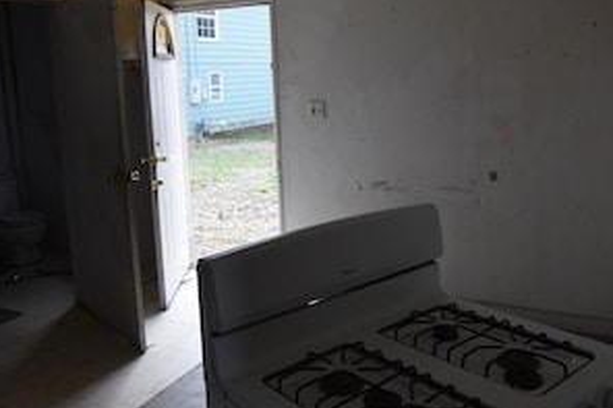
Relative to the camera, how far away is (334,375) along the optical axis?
125 centimetres

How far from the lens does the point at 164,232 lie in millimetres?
3693

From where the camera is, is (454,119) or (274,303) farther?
(454,119)

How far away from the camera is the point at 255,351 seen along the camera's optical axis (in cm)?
131

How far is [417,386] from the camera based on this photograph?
1.22 m

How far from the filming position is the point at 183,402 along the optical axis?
273 cm

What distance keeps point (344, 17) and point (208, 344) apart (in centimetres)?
256

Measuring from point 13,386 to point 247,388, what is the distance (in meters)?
2.15

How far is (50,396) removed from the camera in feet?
9.20

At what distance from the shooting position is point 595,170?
2.97m

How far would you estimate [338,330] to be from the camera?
143 cm

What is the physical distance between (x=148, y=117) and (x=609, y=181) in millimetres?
2477

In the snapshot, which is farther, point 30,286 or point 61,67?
point 30,286

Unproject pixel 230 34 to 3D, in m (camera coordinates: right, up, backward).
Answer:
(-1.12, 2.54, -8.70)

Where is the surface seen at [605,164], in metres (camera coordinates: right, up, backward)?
(1.50, 0.20, -2.94)

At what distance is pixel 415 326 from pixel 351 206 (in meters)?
2.17

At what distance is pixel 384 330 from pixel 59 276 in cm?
348

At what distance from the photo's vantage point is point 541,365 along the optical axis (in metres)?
1.27

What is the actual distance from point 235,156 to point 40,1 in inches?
204

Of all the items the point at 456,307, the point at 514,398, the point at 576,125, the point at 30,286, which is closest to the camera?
the point at 514,398

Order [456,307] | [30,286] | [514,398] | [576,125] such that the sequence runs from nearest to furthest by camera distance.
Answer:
[514,398] < [456,307] < [576,125] < [30,286]

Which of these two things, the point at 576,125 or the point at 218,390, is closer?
the point at 218,390

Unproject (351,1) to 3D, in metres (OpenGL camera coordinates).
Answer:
(0.26, 1.17, -3.35)
